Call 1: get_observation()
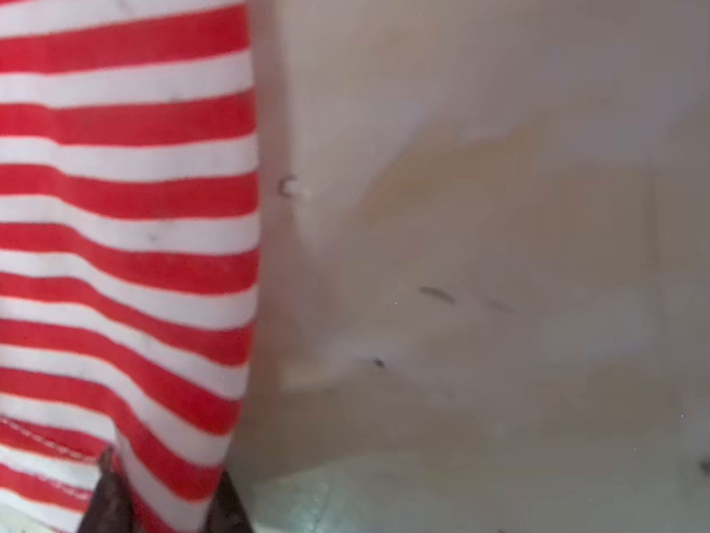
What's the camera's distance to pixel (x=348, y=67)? Pixel (x=348, y=67) lies at roughly 6.7 centimeters from the camera.
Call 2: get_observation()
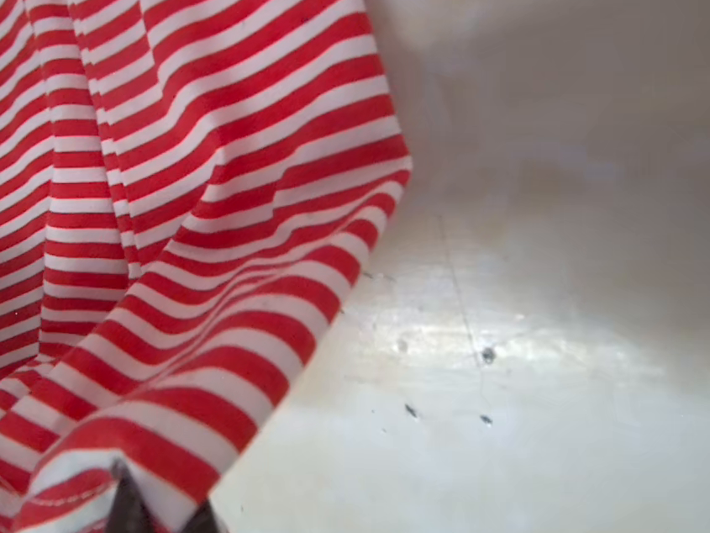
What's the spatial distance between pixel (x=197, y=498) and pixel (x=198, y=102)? The segment joining pixel (x=197, y=498) and pixel (x=198, y=102) has a length of 9.3 centimeters.
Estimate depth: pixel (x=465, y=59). The range from the camera to pixel (x=465, y=59) is 13.5 centimeters.
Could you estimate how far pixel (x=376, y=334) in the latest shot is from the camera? Pixel (x=376, y=334) in the latest shot lies at roughly 16.4 centimeters from the camera.
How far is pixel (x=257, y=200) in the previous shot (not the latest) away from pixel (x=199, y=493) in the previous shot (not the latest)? Measured in 3D, the distance from pixel (x=257, y=200) in the previous shot (not the latest) to pixel (x=199, y=493) in the previous shot (not the latest) is 4.0 centimeters.
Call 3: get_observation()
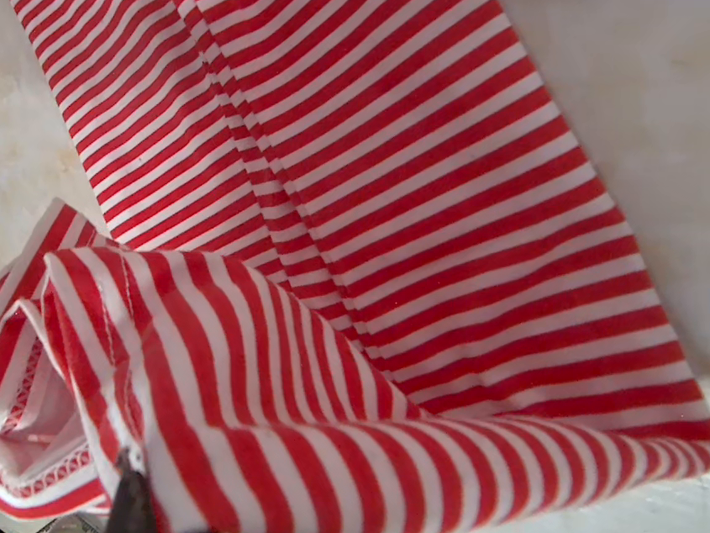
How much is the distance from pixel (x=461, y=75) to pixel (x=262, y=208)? The vector from pixel (x=461, y=75) to pixel (x=262, y=208) has a length of 8.4 centimeters.
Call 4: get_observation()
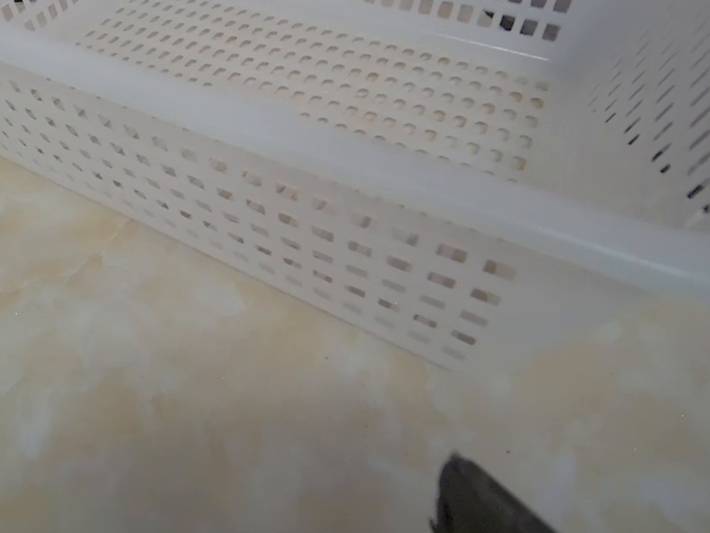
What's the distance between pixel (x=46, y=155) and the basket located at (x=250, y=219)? The estimated distance from the basket located at (x=250, y=219) to pixel (x=46, y=155) is 10.5 centimeters.
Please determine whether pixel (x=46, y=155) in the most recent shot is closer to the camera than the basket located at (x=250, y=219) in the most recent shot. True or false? False
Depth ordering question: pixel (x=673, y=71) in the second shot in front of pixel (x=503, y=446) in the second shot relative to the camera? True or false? True
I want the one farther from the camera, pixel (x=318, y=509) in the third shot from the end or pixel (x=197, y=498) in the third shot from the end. Of pixel (x=318, y=509) in the third shot from the end and pixel (x=197, y=498) in the third shot from the end, the more distant from the viewpoint is pixel (x=318, y=509) in the third shot from the end.
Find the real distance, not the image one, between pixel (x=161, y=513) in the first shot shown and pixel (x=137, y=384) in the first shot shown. In the real scene, pixel (x=161, y=513) in the first shot shown and pixel (x=137, y=384) in the first shot shown are separated by 1.7 centimeters, point to point.
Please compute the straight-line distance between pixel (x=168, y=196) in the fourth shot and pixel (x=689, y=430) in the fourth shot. A straight line from pixel (x=168, y=196) in the fourth shot to pixel (x=689, y=430) in the fourth shot would be 17.9 centimeters long.
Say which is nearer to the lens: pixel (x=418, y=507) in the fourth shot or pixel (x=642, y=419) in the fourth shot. In the comparison between pixel (x=418, y=507) in the fourth shot and pixel (x=642, y=419) in the fourth shot, the closer to the camera is pixel (x=418, y=507) in the fourth shot.
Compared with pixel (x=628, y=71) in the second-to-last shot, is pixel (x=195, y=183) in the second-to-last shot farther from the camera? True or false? True
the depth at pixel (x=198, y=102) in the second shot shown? Seen from the camera, pixel (x=198, y=102) in the second shot shown lies at a depth of 14.2 centimeters.
